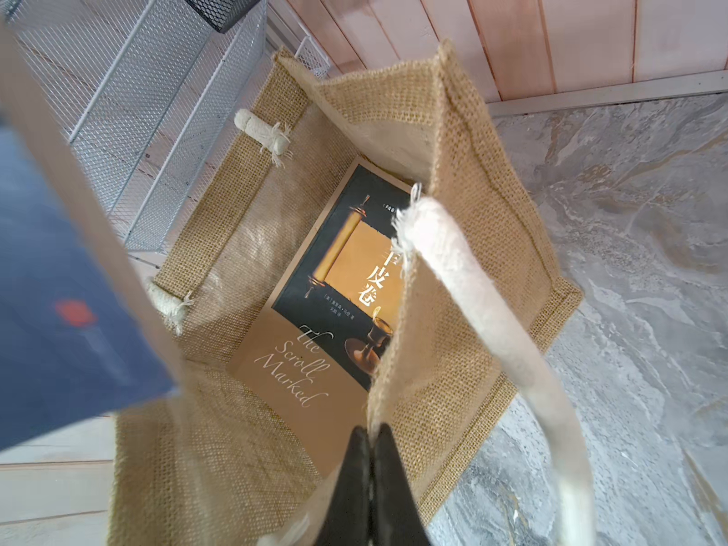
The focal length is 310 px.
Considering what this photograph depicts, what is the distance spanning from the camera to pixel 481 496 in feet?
0.822

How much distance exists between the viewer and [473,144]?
0.100 metres

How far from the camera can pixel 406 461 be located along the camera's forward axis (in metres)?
0.124

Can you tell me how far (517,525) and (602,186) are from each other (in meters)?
0.273

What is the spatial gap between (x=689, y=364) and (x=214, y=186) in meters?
0.351

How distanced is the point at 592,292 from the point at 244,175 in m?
0.292

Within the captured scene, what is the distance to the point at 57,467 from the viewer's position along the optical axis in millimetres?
438

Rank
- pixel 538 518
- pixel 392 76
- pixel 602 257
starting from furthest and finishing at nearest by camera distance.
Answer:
1. pixel 602 257
2. pixel 538 518
3. pixel 392 76

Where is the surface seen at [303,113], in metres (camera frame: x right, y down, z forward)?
(-0.046, -0.113, 0.232)

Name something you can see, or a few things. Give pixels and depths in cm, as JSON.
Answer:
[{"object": "brown-and-black book", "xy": [332, 294], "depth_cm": 24.5}]

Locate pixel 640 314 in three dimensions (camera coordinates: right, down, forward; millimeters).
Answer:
(208, 29, 223)

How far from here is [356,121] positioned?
17.5cm

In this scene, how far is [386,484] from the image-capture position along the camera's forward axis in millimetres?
69

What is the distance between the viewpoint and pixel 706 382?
19.1 cm

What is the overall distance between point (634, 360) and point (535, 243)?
151 mm

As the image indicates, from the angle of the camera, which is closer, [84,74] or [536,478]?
[536,478]

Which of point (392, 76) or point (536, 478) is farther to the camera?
point (536, 478)

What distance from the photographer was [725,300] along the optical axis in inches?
7.76
